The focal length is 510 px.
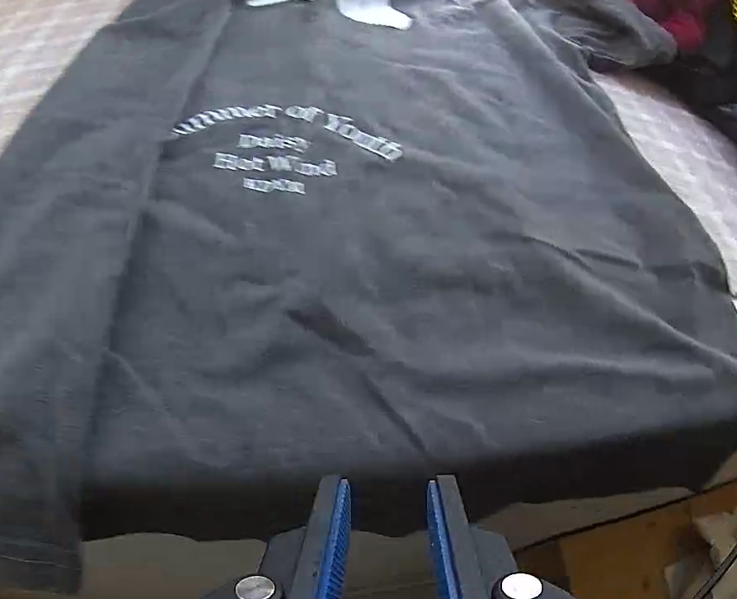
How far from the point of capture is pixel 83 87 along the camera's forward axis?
0.797 feet

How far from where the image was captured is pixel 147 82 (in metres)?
0.254

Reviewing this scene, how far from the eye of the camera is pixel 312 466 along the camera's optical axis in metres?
0.160

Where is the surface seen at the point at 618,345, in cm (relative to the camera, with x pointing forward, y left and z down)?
(21.0, -11.4, 1.9)

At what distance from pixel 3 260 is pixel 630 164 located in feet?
1.137

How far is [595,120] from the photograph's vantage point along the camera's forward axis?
0.313 meters

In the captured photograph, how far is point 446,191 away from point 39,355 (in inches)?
7.71

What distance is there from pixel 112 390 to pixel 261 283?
0.071m

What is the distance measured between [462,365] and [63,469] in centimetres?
14.9

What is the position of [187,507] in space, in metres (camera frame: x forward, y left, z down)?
(0.148, 0.060, 0.067)

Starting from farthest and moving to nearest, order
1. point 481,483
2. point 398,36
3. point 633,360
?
point 398,36
point 633,360
point 481,483

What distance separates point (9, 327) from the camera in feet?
0.514

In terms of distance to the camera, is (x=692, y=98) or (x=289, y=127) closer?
(x=289, y=127)

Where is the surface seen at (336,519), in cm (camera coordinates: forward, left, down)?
(9.7, 0.7, 4.5)

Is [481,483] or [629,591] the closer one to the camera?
[481,483]

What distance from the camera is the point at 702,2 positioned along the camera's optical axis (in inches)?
16.51

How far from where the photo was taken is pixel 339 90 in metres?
0.287

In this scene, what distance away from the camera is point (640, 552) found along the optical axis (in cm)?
57.6

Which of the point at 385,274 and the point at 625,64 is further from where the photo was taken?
the point at 625,64

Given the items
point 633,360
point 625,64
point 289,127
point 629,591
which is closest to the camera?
point 633,360

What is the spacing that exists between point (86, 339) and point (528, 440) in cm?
16.6

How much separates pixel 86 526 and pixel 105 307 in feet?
0.259

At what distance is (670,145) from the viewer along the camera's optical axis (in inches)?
14.57
